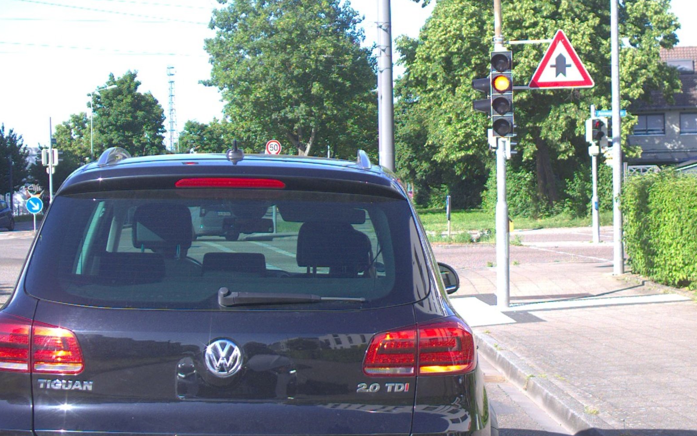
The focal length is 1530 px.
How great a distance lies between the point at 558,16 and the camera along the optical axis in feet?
162

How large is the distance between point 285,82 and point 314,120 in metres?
2.14

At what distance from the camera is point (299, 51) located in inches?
2610

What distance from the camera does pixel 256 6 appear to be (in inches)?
2676

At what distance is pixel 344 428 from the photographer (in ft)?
15.4

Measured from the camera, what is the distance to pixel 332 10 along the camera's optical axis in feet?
220

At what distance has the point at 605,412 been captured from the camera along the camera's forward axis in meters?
10.0

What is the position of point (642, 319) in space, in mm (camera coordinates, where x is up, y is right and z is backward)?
(-1127, 3293, -17233)

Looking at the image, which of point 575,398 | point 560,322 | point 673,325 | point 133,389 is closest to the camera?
point 133,389

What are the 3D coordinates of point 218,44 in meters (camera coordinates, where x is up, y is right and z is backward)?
(7.89, -5.96, -70.05)

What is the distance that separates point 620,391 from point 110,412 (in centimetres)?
705

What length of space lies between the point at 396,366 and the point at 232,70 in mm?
63990

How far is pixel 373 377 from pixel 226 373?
0.46 meters

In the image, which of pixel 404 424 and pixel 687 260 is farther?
pixel 687 260

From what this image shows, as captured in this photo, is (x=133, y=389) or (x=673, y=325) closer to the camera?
(x=133, y=389)

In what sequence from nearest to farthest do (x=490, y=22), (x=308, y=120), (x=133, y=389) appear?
(x=133, y=389) < (x=490, y=22) < (x=308, y=120)

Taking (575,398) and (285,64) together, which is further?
(285,64)

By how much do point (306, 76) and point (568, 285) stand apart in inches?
1793

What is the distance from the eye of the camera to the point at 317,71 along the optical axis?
220 feet

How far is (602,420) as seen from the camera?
9.80 m

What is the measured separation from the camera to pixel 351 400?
4.68 meters

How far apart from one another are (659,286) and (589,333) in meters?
6.63

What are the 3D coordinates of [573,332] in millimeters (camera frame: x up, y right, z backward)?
(-1150, 2286, -15561)
